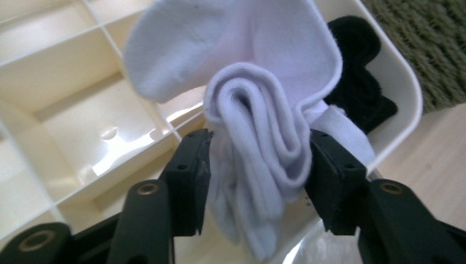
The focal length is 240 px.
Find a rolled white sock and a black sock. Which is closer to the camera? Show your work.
Rolled white sock: pixel (258, 136), depth ≈ 8.6 cm
Black sock: pixel (356, 83), depth ≈ 12.6 cm
Compare the depths: 8.6 < 12.6
Closer to the camera: rolled white sock
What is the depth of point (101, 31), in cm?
11.9
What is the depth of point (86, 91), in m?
0.152
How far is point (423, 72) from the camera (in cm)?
18.0
